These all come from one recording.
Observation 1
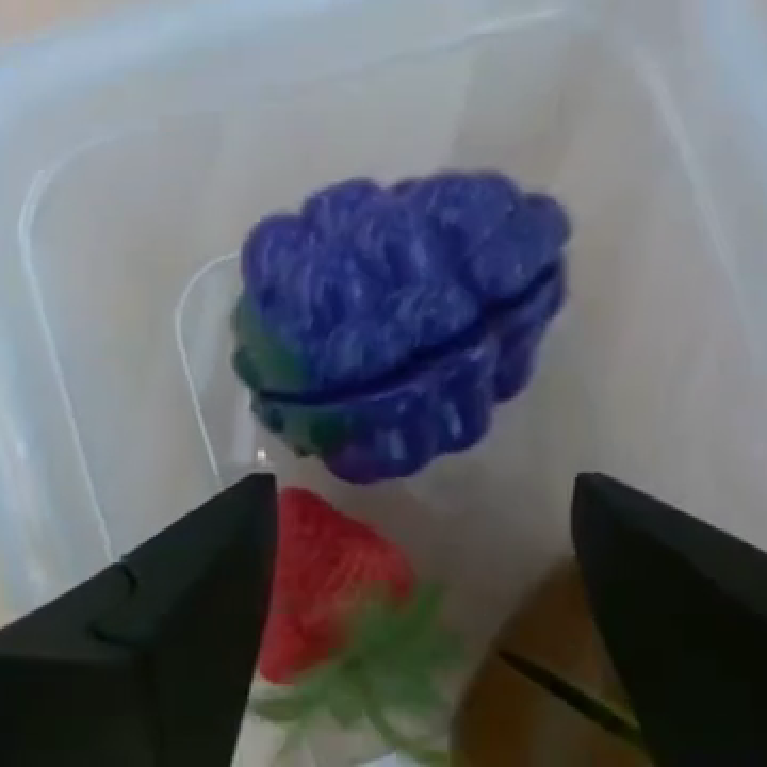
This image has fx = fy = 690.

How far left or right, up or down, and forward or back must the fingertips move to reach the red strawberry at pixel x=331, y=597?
left: 1.6 centimeters; down: 1.5 centimeters; back: 0.2 centimeters
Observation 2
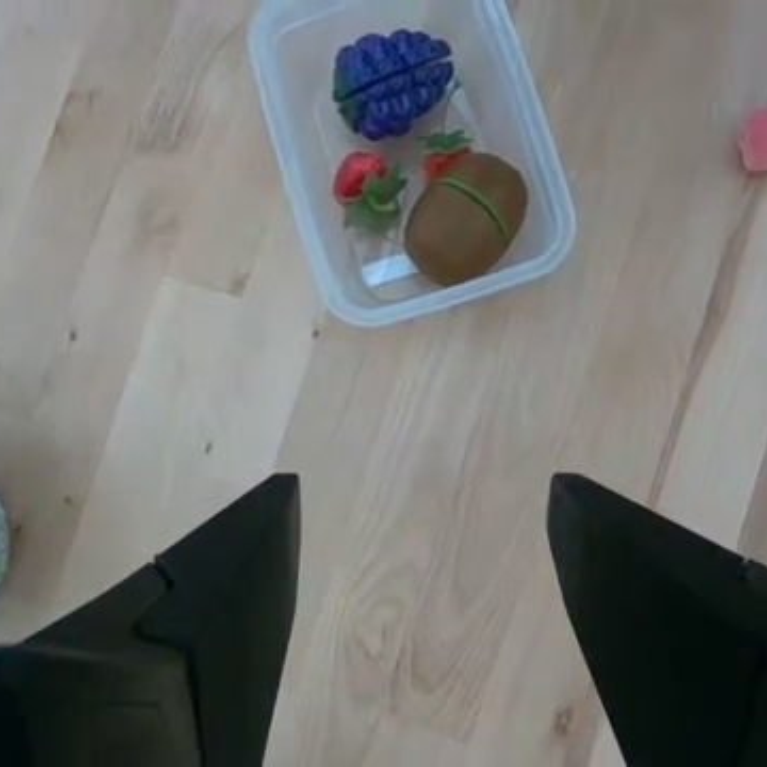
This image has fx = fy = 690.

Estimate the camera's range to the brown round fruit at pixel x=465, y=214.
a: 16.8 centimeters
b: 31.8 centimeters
b
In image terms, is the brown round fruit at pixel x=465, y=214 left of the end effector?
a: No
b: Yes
a
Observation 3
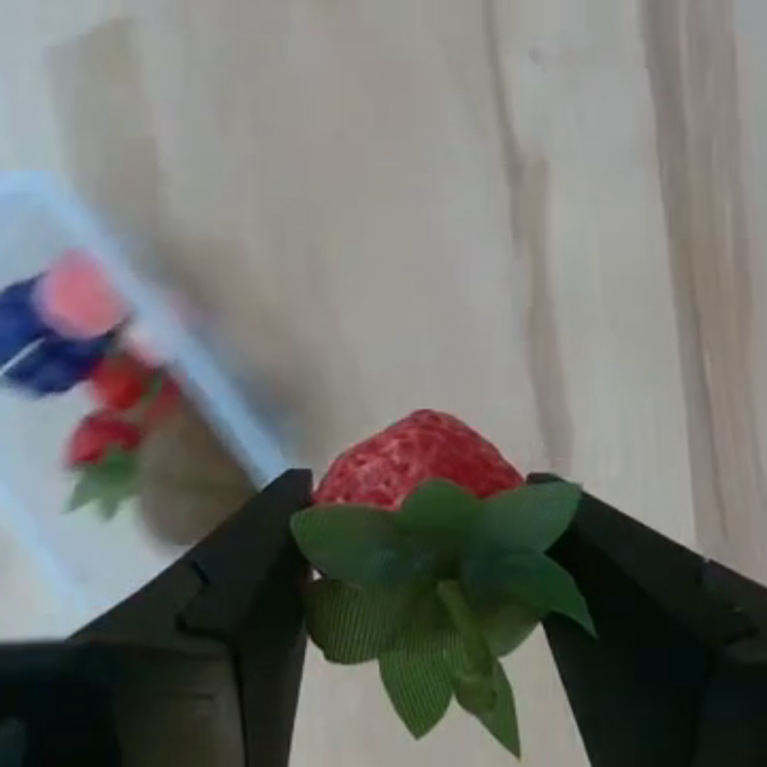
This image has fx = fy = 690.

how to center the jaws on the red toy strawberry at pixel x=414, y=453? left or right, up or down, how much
left: 0.4 centimeters; up: 1.5 centimeters
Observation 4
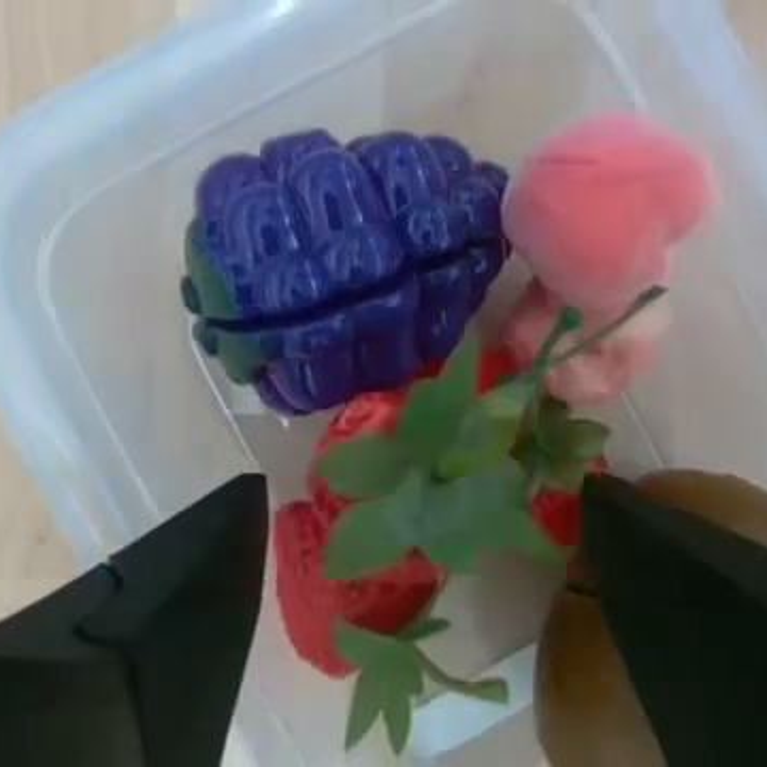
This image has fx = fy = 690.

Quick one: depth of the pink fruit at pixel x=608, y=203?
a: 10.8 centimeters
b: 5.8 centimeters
a
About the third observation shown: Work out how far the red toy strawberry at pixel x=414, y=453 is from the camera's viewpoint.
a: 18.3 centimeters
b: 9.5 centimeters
b
